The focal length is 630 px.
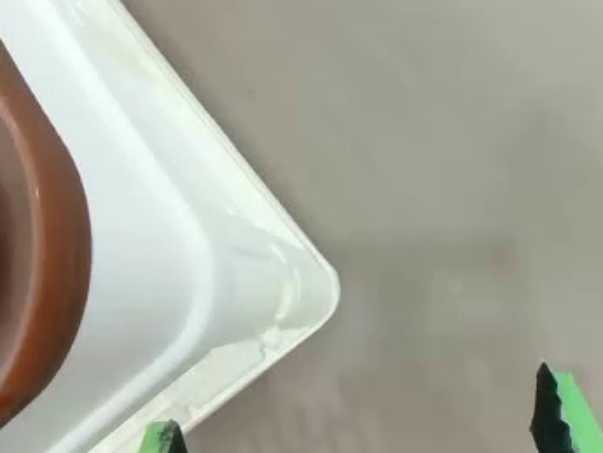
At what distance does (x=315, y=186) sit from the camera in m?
0.252

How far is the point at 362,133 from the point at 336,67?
31mm

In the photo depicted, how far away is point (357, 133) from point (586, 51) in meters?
0.103

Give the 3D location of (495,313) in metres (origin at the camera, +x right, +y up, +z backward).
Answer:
(0.074, -0.034, -0.234)

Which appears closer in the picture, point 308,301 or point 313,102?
point 308,301

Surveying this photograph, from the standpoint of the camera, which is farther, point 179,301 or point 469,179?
point 469,179

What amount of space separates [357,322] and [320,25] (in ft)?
0.409

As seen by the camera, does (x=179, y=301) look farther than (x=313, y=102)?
No

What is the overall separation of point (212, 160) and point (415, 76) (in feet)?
0.291

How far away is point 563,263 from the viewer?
0.231 meters

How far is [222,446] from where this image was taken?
0.247 metres

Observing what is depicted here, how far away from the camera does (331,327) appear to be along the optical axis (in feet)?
0.804

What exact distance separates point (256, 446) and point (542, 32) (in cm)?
20.7

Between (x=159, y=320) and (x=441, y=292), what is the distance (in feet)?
0.574

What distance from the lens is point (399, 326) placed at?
9.46 inches

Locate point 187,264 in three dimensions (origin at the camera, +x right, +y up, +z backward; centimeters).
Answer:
(-1.5, -0.5, -8.1)

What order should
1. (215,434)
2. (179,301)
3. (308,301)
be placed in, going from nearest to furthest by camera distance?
(179,301) < (308,301) < (215,434)

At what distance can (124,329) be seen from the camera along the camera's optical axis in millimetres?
77

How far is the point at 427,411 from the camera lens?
23.4 cm

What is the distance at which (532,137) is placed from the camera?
0.239 m

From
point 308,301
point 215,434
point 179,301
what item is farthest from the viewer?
point 215,434

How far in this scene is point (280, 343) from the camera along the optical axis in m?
0.234

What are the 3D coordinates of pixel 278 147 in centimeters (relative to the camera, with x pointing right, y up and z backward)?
(-0.9, 3.2, -25.7)
